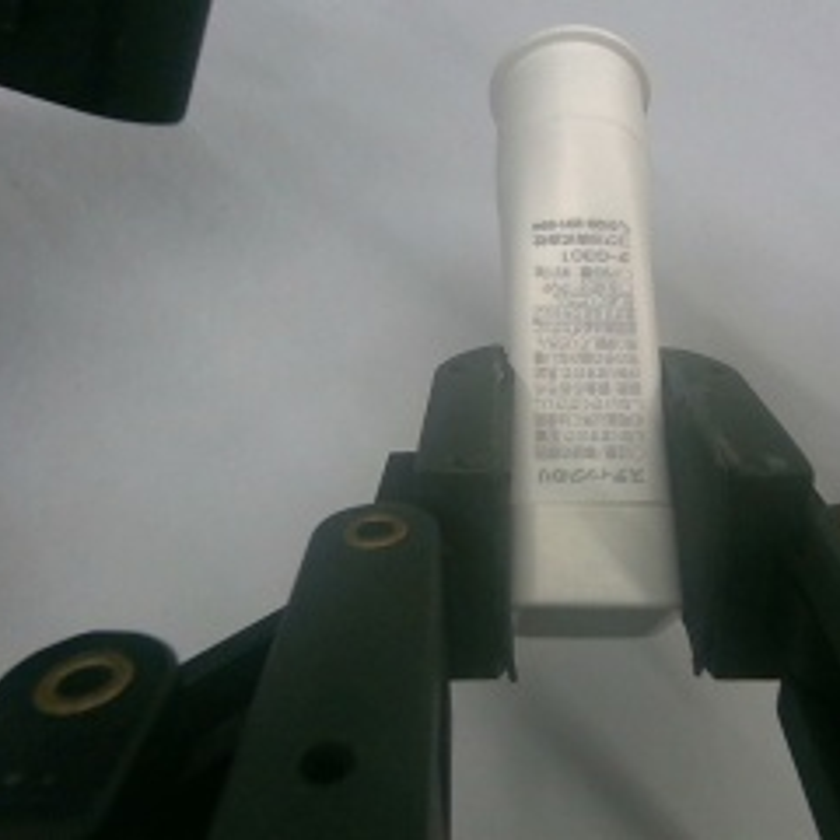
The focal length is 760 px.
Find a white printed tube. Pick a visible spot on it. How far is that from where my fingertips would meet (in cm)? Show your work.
Where the fingertips would meet: pixel (587, 464), depth ≈ 11.2 cm
White printed tube: pixel (593, 512), depth ≈ 8.2 cm
Forward = object depth - fingertip depth = 8.2 - 11.2 = -3.0 cm
Right of the fingertips ≈ -0.2 cm
Down from the fingertips ≈ 0.3 cm
Straight-line distance = sqrt(forward^2 + right^2 + down^2) = sqrt((-3.0)^2 + (-0.2)^2 + 0.3^2) = 3.0 cm
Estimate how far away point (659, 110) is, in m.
0.199
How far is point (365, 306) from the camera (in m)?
0.163
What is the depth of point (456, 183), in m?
0.183
